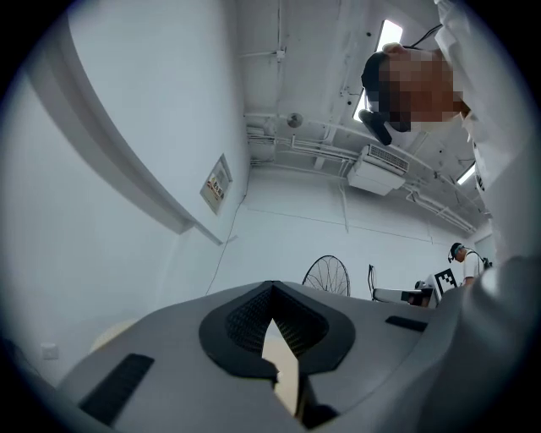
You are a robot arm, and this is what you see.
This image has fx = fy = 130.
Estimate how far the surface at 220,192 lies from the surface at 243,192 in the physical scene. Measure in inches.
Roughly 26.0 inches in a straight line.
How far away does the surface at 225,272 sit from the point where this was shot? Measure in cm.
Around 157.9 centimetres.
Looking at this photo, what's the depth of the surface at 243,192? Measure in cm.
I'd say 206.7 centimetres.
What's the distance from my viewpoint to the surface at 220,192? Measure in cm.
It's about 143.3 centimetres away.
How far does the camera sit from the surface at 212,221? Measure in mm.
I'd estimate 1280 millimetres.
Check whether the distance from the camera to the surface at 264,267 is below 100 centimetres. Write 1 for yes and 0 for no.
0
